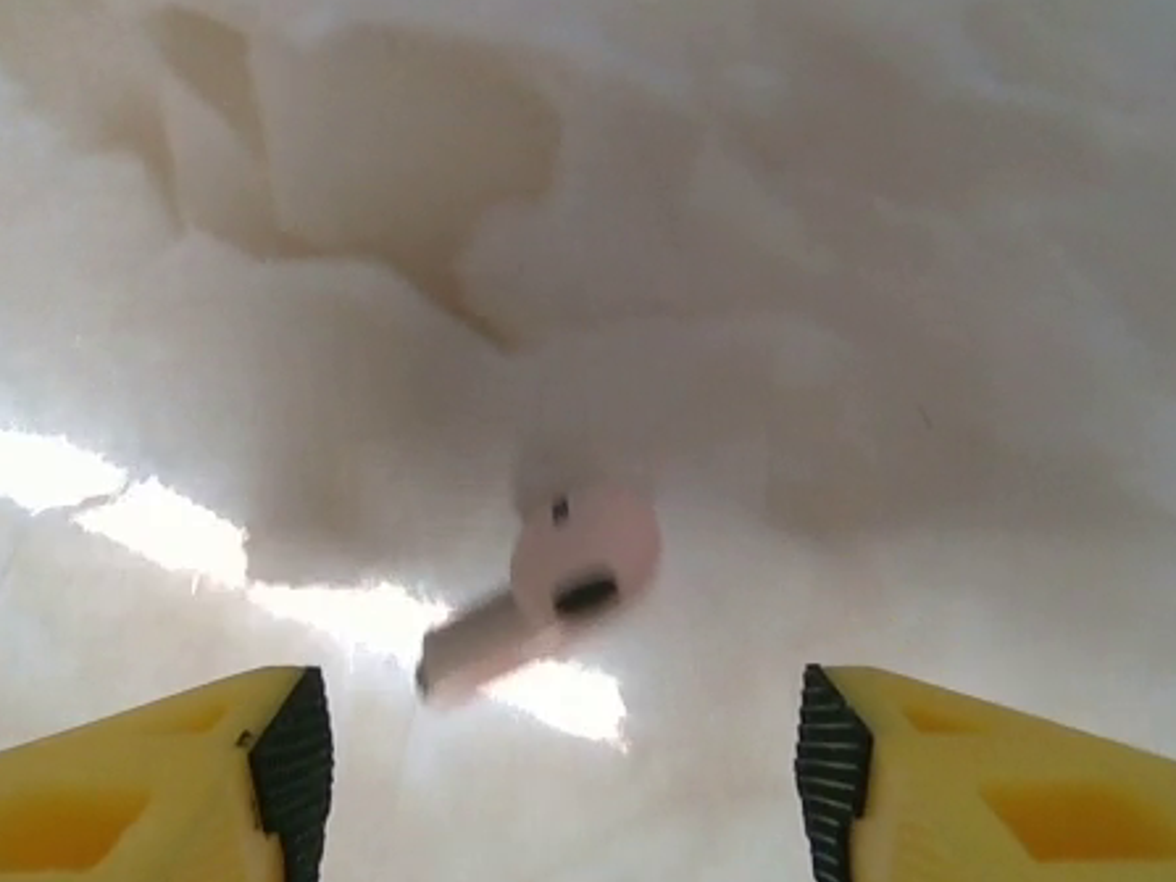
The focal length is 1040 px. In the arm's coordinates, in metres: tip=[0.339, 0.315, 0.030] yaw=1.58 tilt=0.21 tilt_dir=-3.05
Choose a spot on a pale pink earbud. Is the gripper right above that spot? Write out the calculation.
Pale pink earbud: at (561, 583)
Where the gripper would land: (569, 610)
Gap right in the picture ≈ -0.001 m
Gap up in the picture ≈ 0.003 m
Picture right, in the arm's axes = (cos(yaw), sin(yaw)) = (cos(1.58), sin(1.58)) = (-0.009, 1.000)
Picture up, in the arm's axes = (-sin(yaw), cos(yaw)) = (-1.000, -0.009)
Move = gap right * picture right + gap up * picture up = -0.001 * (-0.009, 1.000) + 0.003 * (-1.000, -0.009) = (-0.003, -0.001) m
Target = tip + move = (0.339, 0.315) + (-0.003, -0.001) = (0.336, 0.314) m
Length of the move = sqrt((-0.003)^2 + (-0.001)^2) = 0.003 m
Lined up (within 0.02 m)? 0.003 < 0.02, so yes
